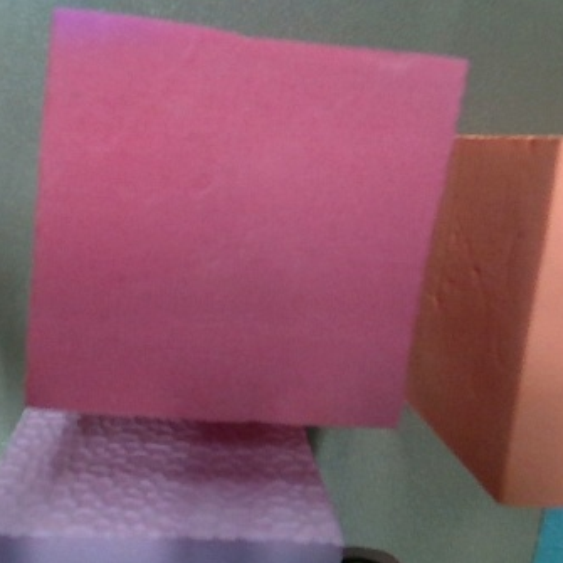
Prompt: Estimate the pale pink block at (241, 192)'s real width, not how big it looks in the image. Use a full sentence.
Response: The width across the pale pink block at (241, 192) works out to 0.058 metres.

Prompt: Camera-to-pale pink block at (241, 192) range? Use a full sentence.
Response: The pale pink block at (241, 192) sits 0.094 metres from the camera.

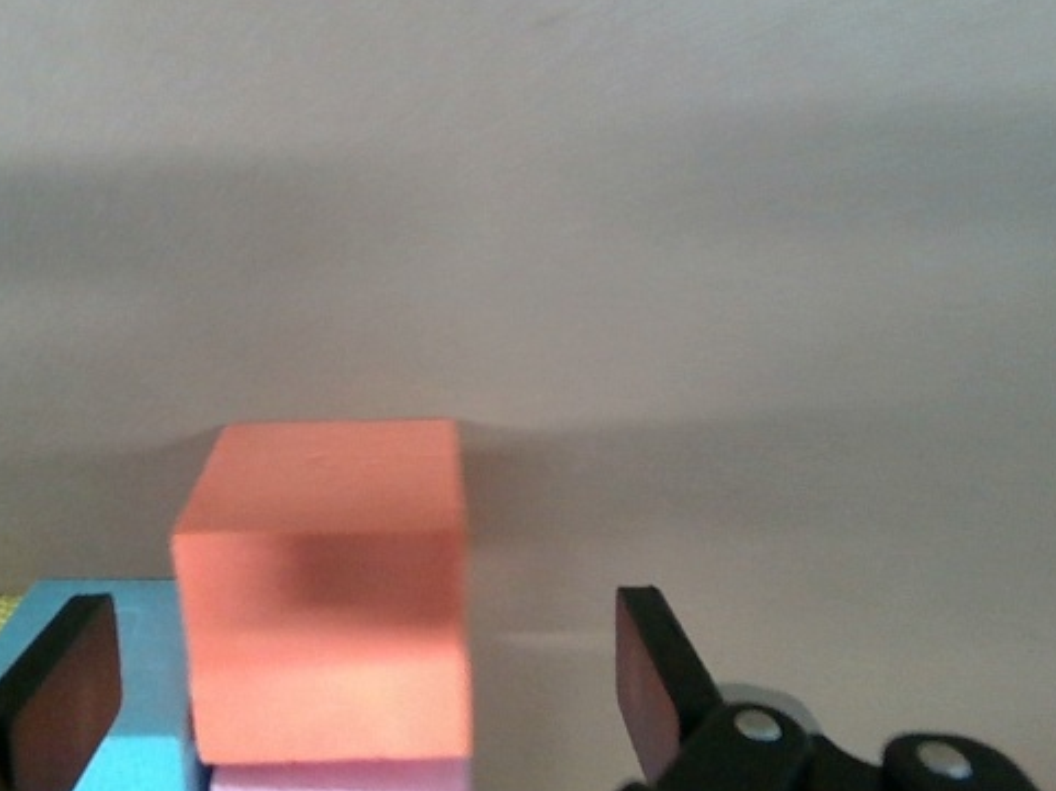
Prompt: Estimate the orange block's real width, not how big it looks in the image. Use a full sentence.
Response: The width across the orange block works out to 0.061 metres.

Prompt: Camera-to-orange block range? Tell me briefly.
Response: The orange block sits 0.180 metres from the camera.

